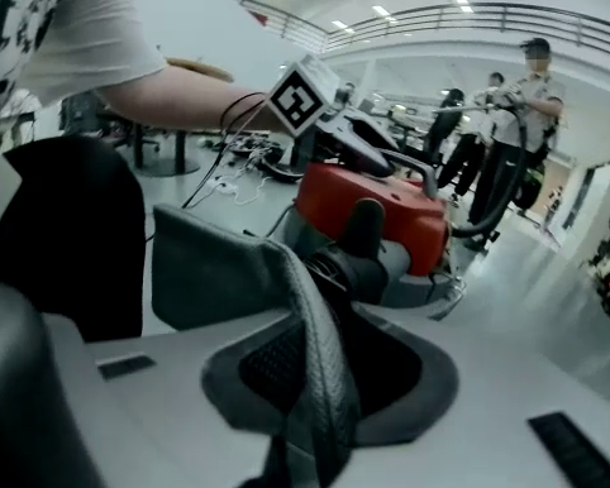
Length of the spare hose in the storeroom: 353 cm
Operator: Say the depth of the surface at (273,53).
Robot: The camera is 2.89 metres from the surface at (273,53).
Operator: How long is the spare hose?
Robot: The spare hose is 353 cm long.
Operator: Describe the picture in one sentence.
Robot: A wide-angle view shows a red machine with a hose beside a person's outstretched arm, with a few people standing in the background of a bright indoor space.
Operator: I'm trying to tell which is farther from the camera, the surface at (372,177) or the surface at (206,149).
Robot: I'd go with the surface at (206,149).
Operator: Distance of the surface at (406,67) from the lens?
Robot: Looks like 2.73 metres.
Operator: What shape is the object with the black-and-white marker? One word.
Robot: Cube
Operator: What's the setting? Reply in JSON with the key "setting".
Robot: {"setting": "a large indoor room with a pale floor"}
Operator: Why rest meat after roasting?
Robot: To help it keep its juices
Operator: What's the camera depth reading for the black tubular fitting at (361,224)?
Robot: I'd say 0.14 metres.
